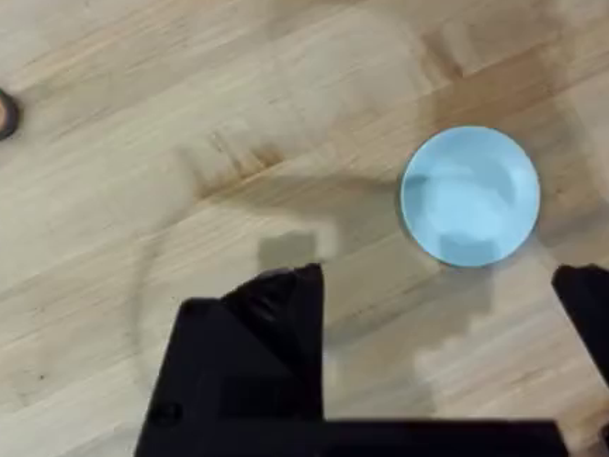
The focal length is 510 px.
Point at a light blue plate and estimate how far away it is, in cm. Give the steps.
Location: (471, 197)
Endpoints: (419, 246), (520, 146)
Apparent size = sqrt((520 - 419)^2 + (246 - 146)^2) = 142 px
Real size: about 11.7 cm
Distance from the camera = focal length * real size / apparent size = 510 * 11.7 / 142 = 42.0 cm
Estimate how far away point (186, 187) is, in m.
0.415
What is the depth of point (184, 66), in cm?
41.3
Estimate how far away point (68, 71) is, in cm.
40.9
